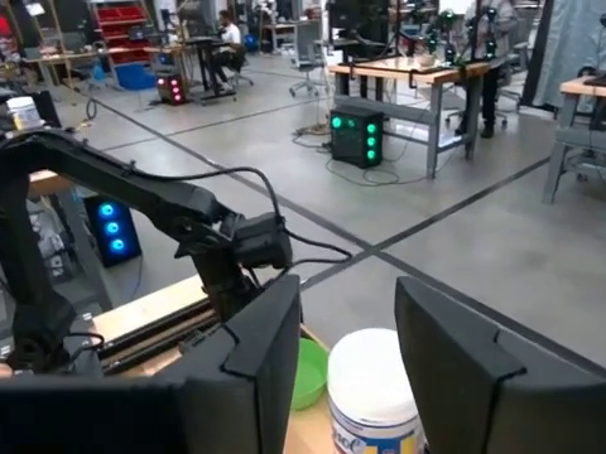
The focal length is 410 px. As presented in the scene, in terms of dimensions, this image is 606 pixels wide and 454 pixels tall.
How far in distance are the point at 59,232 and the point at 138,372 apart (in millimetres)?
1897

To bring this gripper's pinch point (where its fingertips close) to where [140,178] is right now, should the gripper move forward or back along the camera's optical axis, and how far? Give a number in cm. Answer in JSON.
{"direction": "forward", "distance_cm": 40.7}

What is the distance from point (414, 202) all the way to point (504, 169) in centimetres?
99.4

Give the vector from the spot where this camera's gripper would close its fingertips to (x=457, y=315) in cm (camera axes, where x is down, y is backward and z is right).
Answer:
(-0.1, 3.0, 1.7)

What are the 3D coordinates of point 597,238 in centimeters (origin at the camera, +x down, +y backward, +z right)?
(7.1, -236.5, 174.5)

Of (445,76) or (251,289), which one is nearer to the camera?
(251,289)

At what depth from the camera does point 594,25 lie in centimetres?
357.4

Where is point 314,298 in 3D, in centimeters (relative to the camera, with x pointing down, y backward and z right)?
(36.6, -211.5, 6.3)

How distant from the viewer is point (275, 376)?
74mm

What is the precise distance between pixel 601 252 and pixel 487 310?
0.889 metres

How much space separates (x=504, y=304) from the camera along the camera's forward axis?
77.19 inches

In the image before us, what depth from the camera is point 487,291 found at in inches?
80.81

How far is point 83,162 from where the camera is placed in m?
0.499

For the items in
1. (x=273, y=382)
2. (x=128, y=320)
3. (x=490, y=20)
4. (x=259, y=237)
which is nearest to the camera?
(x=273, y=382)

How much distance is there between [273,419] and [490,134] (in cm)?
453.5

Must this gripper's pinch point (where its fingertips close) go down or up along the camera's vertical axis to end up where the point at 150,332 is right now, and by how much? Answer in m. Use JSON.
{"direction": "down", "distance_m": 0.183}

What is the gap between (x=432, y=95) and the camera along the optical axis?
120.80 inches

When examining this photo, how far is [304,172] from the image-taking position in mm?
3602

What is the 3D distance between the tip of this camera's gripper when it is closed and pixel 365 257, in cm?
231.2

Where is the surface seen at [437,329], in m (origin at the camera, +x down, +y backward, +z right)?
(0.020, -0.078, 0.026)

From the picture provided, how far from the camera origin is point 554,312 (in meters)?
1.891

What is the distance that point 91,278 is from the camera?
6.325ft

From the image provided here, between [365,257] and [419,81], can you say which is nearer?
[365,257]

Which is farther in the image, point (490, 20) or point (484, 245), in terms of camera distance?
point (490, 20)

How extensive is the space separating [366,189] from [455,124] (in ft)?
4.299

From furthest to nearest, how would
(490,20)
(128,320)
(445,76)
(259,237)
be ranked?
(490,20), (445,76), (128,320), (259,237)

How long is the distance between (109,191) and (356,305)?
166.5cm
